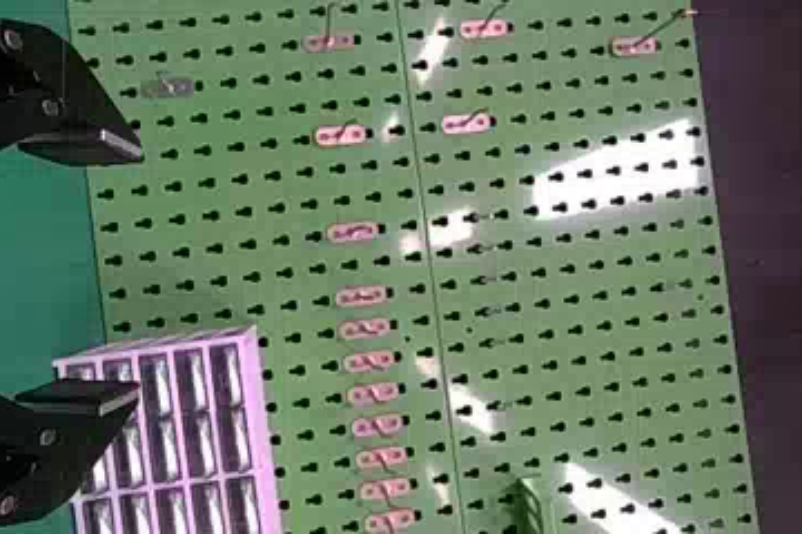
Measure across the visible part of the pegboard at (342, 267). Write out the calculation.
Actual span ≈ 99.2 cm
Endpoints: (101, 267), (722, 267)
Span in the image = 722 - 101 = 621 px
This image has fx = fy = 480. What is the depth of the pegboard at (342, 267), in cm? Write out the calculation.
Distance from the camera = focal length · actual span / span in the image = 480 · 99.2 / 621 = 76.7 cm
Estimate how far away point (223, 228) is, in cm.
72.4
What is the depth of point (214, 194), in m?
0.723
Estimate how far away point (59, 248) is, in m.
0.612
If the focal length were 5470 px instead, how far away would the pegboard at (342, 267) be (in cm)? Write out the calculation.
Distance from the camera = focal length · actual span / span in the image = 5470 · 99.2 / 621 = 873.8 cm
